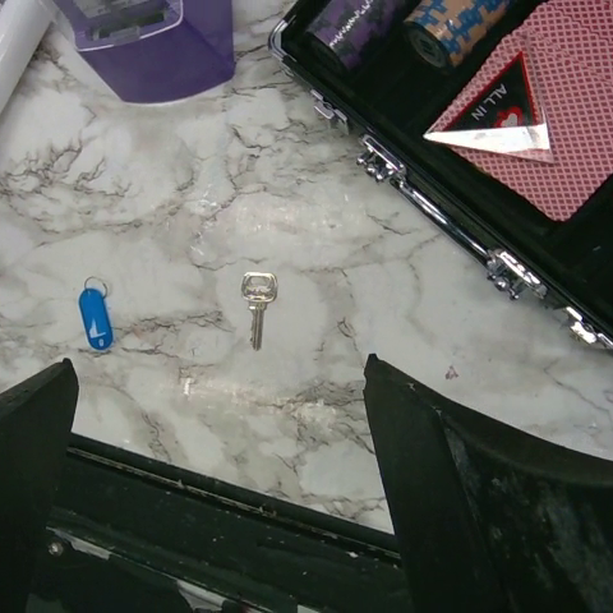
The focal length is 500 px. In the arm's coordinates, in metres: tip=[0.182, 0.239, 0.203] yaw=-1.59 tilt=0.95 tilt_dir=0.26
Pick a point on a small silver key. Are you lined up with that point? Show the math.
Small silver key: at (259, 286)
Where the gripper would land if it went straight down: (334, 346)
Offset right in the image ≈ -0.050 m
Offset up in the image ≈ 0.041 m
Image right, in the arm's axes = (cos(yaw), sin(yaw)) = (cos(-1.59), sin(-1.59)) = (-0.019, -1.000)
Image up, in the arm's axes = (-sin(yaw), cos(yaw)) = (1.000, -0.019)
Move = offset right × image right + offset up × image up = -0.050 × (-0.019, -1.000) + 0.041 × (1.000, -0.019) = (0.042, 0.049) m
New position = tip + move = (0.182, 0.239) + (0.042, 0.049) = (0.224, 0.288) m
Distance to move = √(0.042² + 0.049²) = 0.065 m
Lined up (within 0.02 m)? 0.065 ≥ 0.02, so no
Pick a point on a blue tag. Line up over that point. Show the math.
Blue tag: at (92, 303)
Where the gripper would land if it went straight down: (334, 346)
Offset right in the image ≈ -0.184 m
Offset up in the image ≈ 0.032 m
Image right, in the arm's axes = (cos(yaw), sin(yaw)) = (cos(-1.59), sin(-1.59)) = (-0.019, -1.000)
Image up, in the arm's axes = (-sin(yaw), cos(yaw)) = (1.000, -0.019)
Move = offset right × image right + offset up × image up = -0.184 × (-0.019, -1.000) + 0.032 × (1.000, -0.019) = (0.035, 0.183) m
New position = tip + move = (0.182, 0.239) + (0.035, 0.183) = (0.217, 0.422) m
Distance to move = √(0.035² + 0.183²) = 0.186 m
Already lined up (within 0.02 m)? 0.186 ≥ 0.02, so no
